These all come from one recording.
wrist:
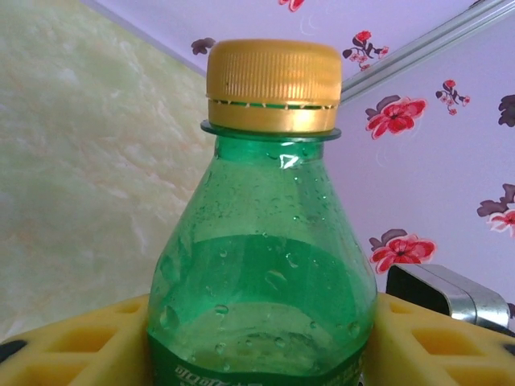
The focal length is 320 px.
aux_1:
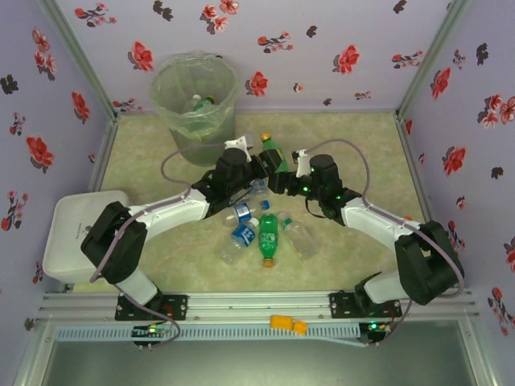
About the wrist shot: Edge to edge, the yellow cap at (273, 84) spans 18 millimeters.
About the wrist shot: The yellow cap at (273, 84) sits 62 millimeters from the camera.
